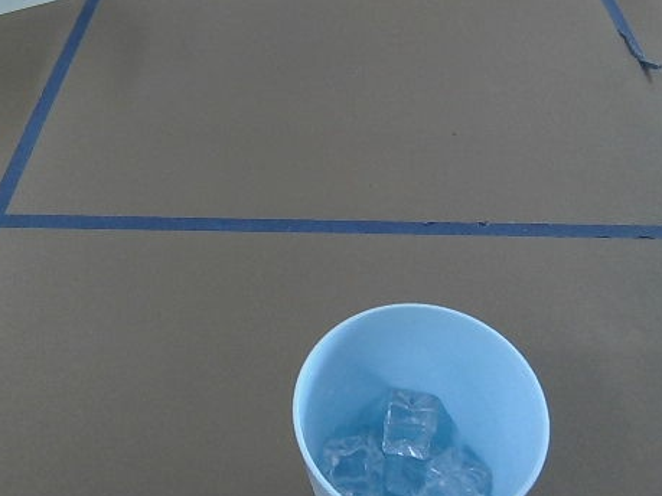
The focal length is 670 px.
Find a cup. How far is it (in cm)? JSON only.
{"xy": [434, 349], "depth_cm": 23.7}
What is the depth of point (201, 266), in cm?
34.4
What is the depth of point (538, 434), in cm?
20.5
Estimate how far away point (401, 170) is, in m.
0.395
